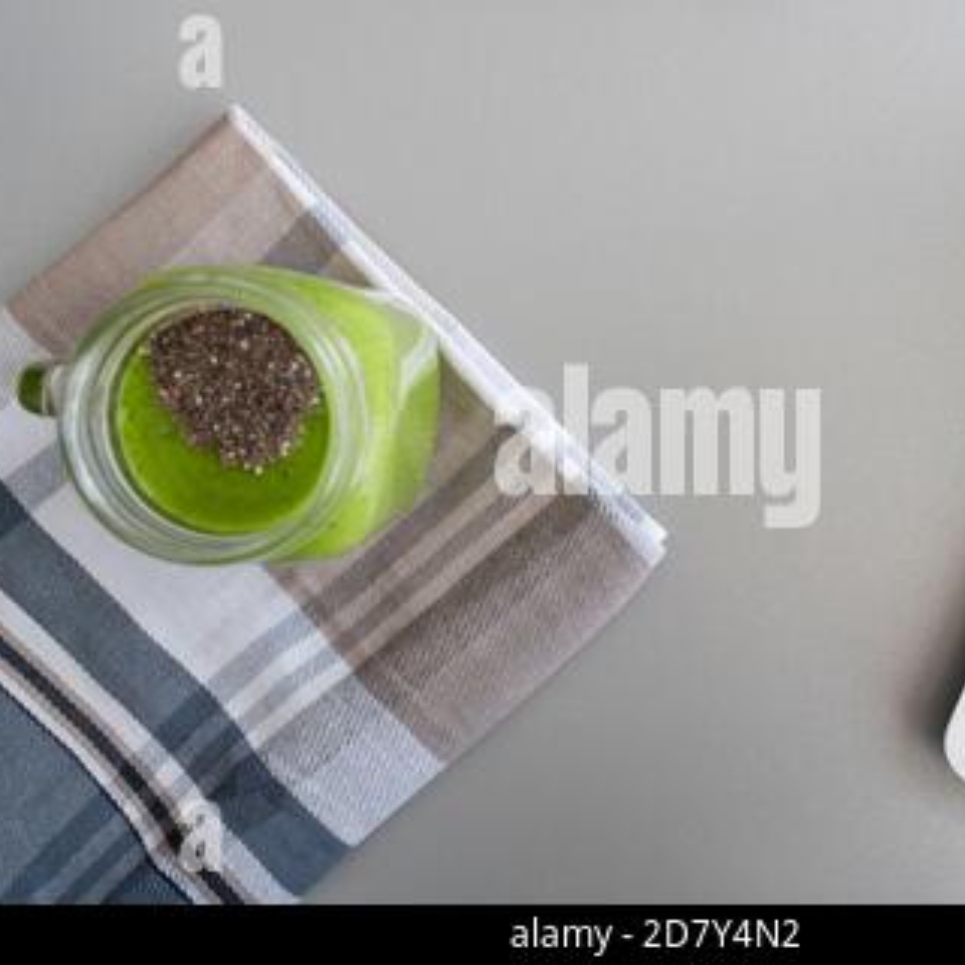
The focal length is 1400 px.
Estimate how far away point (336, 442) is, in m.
0.408
